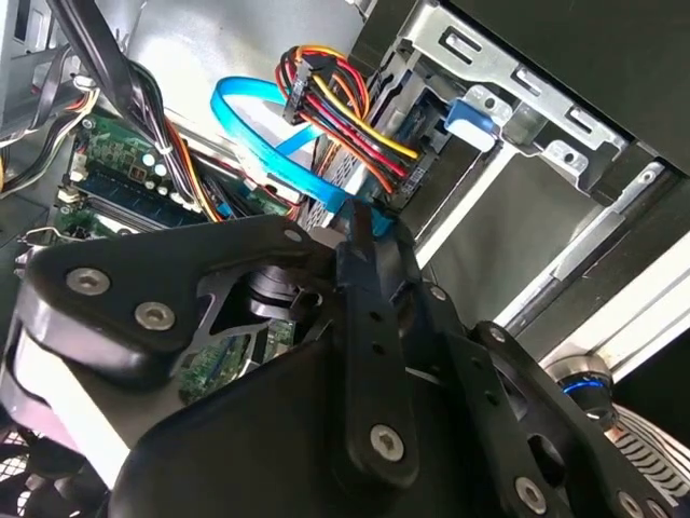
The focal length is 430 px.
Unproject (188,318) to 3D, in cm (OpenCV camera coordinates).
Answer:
(-2.6, 1.1, 7.3)

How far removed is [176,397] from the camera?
0.07 metres

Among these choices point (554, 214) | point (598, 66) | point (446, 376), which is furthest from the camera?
point (554, 214)

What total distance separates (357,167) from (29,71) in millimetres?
161

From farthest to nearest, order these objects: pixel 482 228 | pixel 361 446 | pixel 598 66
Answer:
pixel 482 228
pixel 598 66
pixel 361 446

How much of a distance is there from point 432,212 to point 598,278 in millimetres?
65

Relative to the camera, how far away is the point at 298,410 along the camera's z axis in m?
0.07

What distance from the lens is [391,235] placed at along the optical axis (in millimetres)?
147

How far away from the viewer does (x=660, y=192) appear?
0.14 metres

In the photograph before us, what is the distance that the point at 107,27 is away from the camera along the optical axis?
0.516 ft

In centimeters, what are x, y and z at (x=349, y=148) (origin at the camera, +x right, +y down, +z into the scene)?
(0.2, -3.8, 14.9)

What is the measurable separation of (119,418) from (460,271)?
223 mm

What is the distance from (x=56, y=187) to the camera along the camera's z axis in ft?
1.02

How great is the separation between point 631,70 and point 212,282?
12.5cm

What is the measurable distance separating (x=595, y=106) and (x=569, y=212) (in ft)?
0.20

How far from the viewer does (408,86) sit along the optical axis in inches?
6.32

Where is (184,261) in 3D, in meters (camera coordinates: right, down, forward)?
(-0.031, 0.001, 0.084)

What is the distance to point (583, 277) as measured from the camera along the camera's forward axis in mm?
156

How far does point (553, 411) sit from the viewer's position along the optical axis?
97 mm

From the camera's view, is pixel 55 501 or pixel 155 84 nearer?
pixel 155 84

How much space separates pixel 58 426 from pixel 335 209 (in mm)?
108

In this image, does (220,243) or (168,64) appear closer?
(220,243)

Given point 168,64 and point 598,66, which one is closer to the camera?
point 598,66
